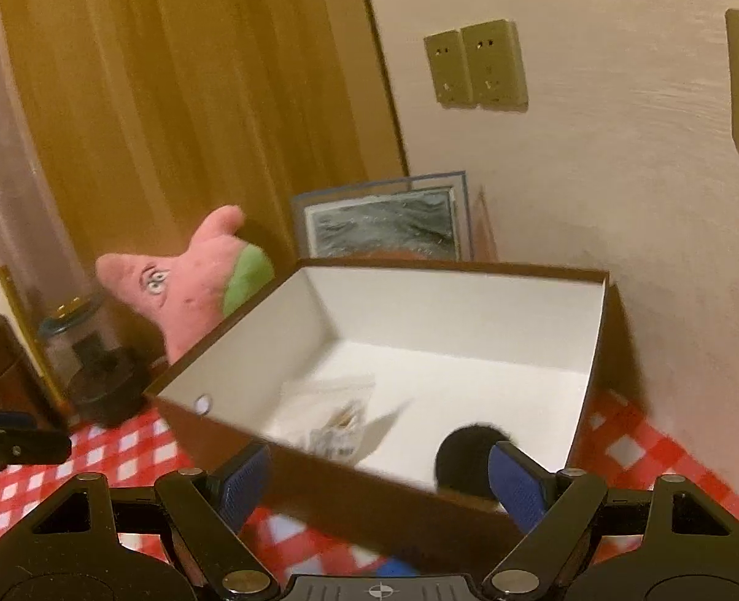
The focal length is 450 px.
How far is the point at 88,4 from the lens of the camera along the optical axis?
42.0 cm

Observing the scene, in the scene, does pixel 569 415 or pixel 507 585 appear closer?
pixel 507 585

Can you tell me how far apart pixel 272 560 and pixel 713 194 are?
16.28 inches

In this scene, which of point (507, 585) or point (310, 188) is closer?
point (507, 585)

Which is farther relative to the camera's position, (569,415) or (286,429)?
(286,429)

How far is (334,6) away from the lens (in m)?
0.541

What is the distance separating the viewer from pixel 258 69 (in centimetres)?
54.5

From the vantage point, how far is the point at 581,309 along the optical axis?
366 millimetres

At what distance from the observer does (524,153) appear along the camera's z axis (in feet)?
1.337

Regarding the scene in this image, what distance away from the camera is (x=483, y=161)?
480 millimetres

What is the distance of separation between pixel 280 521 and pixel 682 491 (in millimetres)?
342

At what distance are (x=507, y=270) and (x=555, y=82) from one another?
172mm

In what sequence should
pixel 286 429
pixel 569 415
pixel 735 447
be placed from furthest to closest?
pixel 286 429, pixel 569 415, pixel 735 447

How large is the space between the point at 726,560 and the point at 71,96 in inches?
26.86

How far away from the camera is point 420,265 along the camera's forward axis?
439mm

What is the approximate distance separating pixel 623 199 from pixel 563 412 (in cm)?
18.9

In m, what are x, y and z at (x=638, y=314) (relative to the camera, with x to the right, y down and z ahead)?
(0.221, 0.008, 0.332)

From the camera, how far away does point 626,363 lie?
0.359 meters

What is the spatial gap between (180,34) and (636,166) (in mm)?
542

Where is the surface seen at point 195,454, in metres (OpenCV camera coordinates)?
(-0.157, 0.135, 0.373)

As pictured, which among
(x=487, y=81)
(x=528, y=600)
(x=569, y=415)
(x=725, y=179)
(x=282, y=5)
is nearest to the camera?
(x=528, y=600)

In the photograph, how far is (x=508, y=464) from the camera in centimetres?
11.0

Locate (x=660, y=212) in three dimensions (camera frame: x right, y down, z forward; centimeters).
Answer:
(20.6, -6.7, 27.7)
